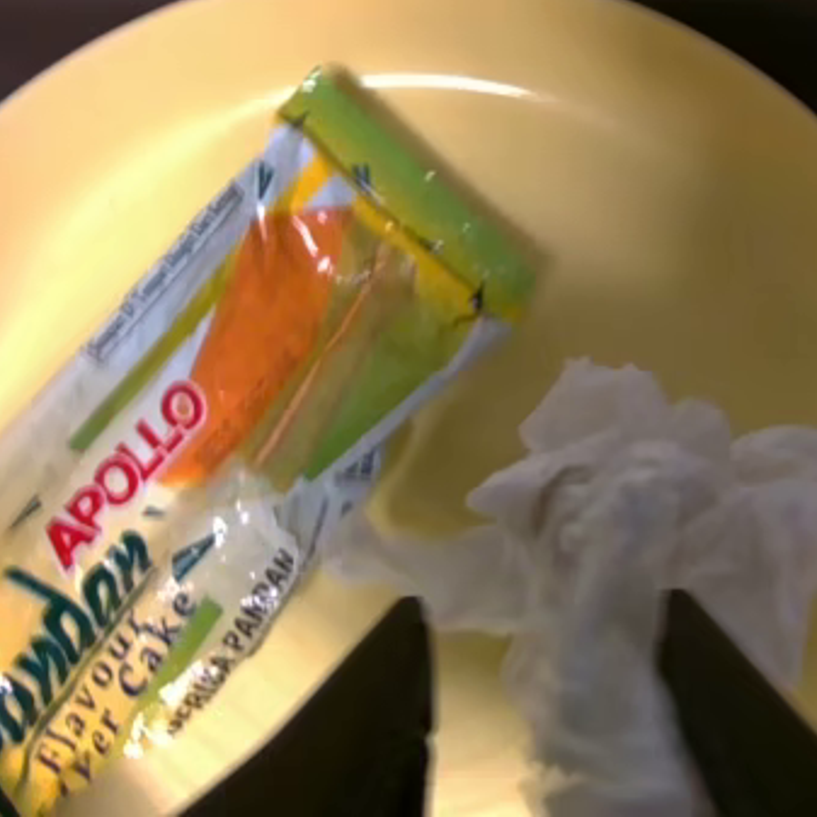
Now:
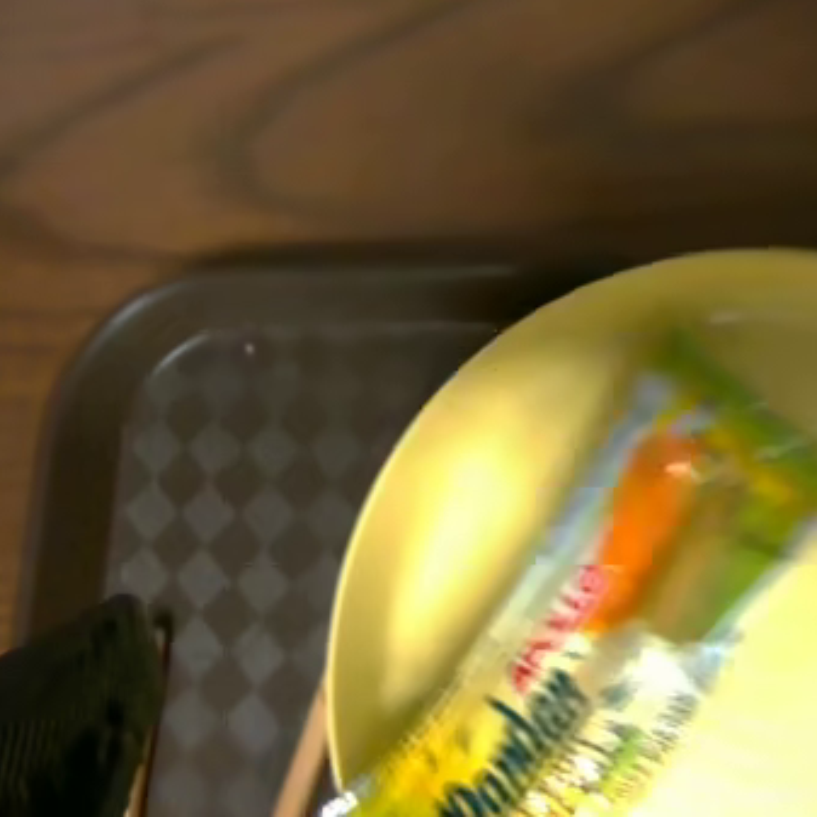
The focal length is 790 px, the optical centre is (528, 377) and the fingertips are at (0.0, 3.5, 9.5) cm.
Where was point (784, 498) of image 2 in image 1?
[450, 296]
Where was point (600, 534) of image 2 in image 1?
[195, 340]
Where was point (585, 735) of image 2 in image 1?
[146, 619]
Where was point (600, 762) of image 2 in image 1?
[158, 654]
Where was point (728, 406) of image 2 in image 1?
[385, 175]
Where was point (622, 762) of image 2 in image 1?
[189, 651]
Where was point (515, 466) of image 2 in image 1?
[100, 246]
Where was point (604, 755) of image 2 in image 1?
[166, 643]
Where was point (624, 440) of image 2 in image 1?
[237, 214]
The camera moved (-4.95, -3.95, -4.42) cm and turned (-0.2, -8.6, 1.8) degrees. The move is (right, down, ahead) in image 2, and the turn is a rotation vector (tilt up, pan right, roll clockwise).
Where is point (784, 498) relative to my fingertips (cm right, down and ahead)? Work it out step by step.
In image 1: (450, 296)
Lens distortion: small
Without the rotation = (450, 296) rotated by (0.2, 8.6, -1.8) degrees = (566, 294)
Shift in x = 566 - 784 = -218 px
Pixels from centre = 566 - 528 = 38 px
Depth = (focal length * move right - pixels from centre * move ahead) / shift = (790 * (-4.95) - 38 * (-4.42)) / (-218) = (-3910.5 - (-167.96)) / (-218) = -3742.54 / (-218) = 17.2 cm
Right of the camera = (x - centre x) * depth / focal length = (784 - 528) * 17.2 / 790 = 5.6 cm
Down from the camera = (y - centre y) * depth / focal length = (498 - 377) * 17.2 / 790 = 2.6 cm
Offset = (right, down, depth) - fingertips = (5.6, 2.6, 17.2) - (0.0, 3.5, 9.5) = (5.6, -0.9, 7.7) cm
Would the fingertips close on that exact spot? no
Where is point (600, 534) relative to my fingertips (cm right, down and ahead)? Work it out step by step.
In image 1: (195, 340)
Lens distortion: small
Without the rotation = (195, 340) rotated by (0.2, 8.6, -1.8) degrees = (326, 347)
Shift in x = 326 - 600 = -274 px
Pixels from centre = 326 - 528 = -202 px
Depth = (focal length * move right - pixels from centre * move ahead) / shift = (790 * (-4.95) - (-202) * (-4.42)) / (-274) = (-3910.5 - 892.84) / (-274) = -4803.34 / (-274) = 17.5 cm
Right of the camera = (x - centre x) * depth / focal length = (600 - 528) * 17.5 / 790 = 1.6 cm
Down from the camera = (y - centre y) * depth / focal length = (534 - 377) * 17.5 / 790 = 3.5 cm
Offset = (right, down, depth) - fingertips = (1.6, 3.5, 17.5) - (0.0, 3.5, 9.5) = (1.6, 0.0, 8.0) cm
Would the fingertips close on that exact spot? no
